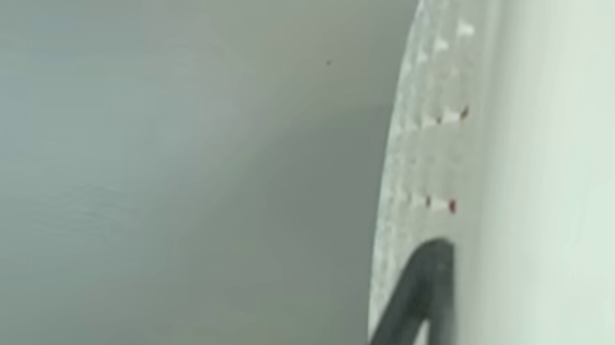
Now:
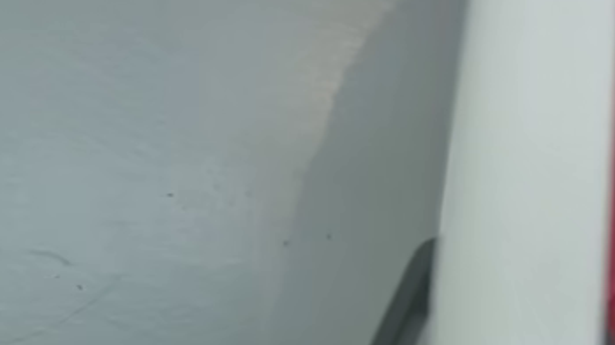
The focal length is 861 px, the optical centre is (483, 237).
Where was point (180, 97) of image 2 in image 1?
out of view
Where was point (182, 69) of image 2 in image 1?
out of view
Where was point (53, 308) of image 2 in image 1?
out of view
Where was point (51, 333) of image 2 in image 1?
out of view
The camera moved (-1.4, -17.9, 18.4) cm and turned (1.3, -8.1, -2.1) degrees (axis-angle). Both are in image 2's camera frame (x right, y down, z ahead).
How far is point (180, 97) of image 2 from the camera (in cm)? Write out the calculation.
Match in image 1: out of view, so can't triangulate
Estimated depth ~ 21.7 cm
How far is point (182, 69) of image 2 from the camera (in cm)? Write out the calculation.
Match in image 1: out of view, so can't triangulate
Estimated depth ~ 21.7 cm
